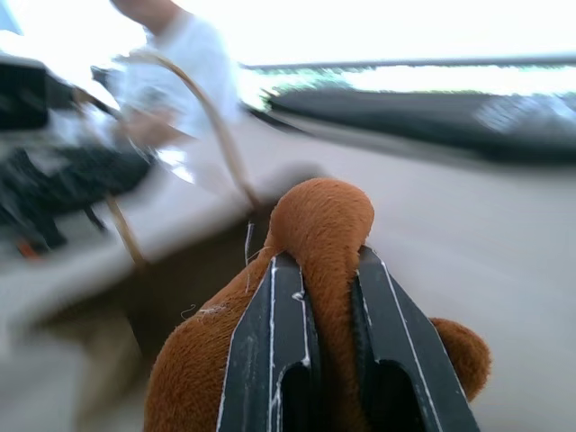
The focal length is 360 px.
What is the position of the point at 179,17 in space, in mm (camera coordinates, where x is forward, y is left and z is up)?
(863, 255, 493)

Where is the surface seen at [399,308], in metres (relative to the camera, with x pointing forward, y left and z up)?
(0.066, -0.022, -0.017)

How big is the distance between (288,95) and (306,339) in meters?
0.793

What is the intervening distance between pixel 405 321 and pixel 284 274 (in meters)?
0.027

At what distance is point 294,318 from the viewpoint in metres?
0.066

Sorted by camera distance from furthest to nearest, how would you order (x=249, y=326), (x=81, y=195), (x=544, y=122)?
(x=544, y=122) → (x=81, y=195) → (x=249, y=326)

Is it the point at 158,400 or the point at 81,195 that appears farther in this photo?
the point at 81,195

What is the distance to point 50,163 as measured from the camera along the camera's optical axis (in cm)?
16.7

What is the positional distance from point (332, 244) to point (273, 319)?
0.024m

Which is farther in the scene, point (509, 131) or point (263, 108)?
point (263, 108)

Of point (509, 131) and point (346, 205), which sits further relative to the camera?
point (509, 131)

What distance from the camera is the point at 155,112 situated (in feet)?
2.914

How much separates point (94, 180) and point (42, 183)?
0.092 ft

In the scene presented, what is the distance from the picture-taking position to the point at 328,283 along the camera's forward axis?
0.243 feet

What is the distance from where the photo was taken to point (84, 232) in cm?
18.0

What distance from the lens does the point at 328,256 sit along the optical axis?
79 mm

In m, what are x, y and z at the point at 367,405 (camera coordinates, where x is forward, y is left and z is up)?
(0.062, -0.015, -0.033)

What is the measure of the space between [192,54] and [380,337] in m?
0.948

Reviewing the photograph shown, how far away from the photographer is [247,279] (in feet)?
0.332

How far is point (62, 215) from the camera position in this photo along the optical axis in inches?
6.81

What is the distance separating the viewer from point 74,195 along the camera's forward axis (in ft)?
0.560

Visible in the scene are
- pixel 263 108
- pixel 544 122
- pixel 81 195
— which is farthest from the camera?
pixel 263 108
